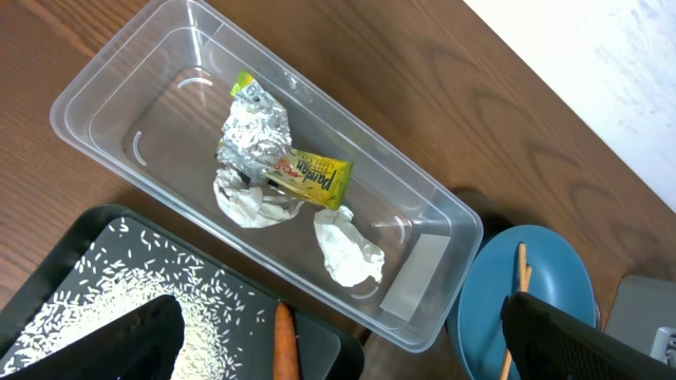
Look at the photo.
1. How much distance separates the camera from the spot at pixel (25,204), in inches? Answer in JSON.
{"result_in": 10.9}
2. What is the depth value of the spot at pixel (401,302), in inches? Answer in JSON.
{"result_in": 13.2}
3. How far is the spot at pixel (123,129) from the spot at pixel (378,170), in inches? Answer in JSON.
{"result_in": 9.2}
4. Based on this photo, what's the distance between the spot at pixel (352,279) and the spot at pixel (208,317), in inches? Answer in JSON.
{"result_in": 5.4}
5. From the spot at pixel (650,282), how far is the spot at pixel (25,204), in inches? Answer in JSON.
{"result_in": 28.9}
